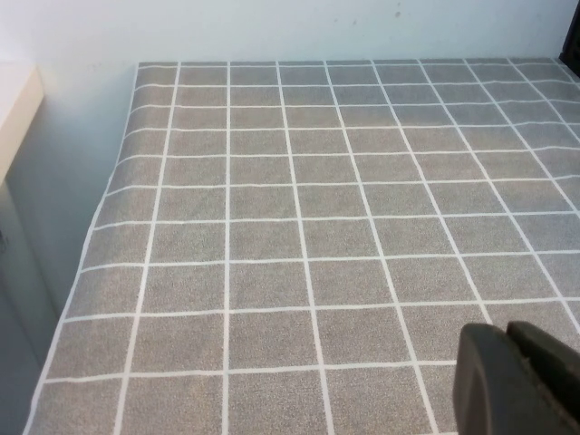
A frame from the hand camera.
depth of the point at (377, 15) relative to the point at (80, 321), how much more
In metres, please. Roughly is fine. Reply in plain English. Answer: Roughly 0.25m farther from the camera.
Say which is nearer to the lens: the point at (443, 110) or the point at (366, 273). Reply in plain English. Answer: The nearer one is the point at (366, 273).
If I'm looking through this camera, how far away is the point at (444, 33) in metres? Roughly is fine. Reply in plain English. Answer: 0.59m.
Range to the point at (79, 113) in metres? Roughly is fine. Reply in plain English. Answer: 0.61m from the camera.
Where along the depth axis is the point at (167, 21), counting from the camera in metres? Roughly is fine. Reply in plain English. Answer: About 0.55m from the camera.
